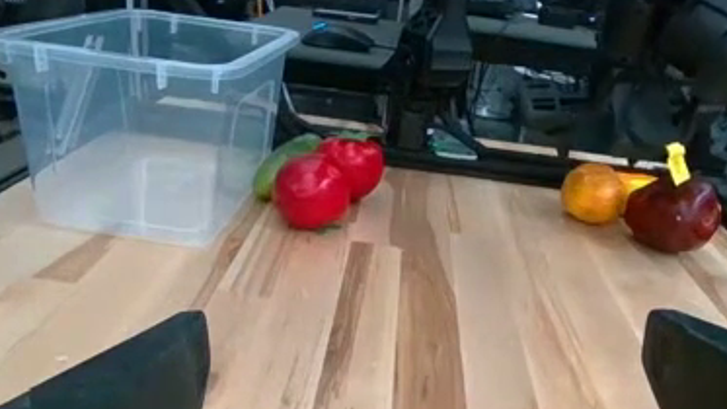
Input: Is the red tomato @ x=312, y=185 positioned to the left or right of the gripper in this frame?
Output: Left.
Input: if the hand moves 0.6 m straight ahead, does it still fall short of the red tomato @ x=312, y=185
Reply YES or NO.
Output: NO
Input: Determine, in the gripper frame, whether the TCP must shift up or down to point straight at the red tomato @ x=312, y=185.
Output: Down.
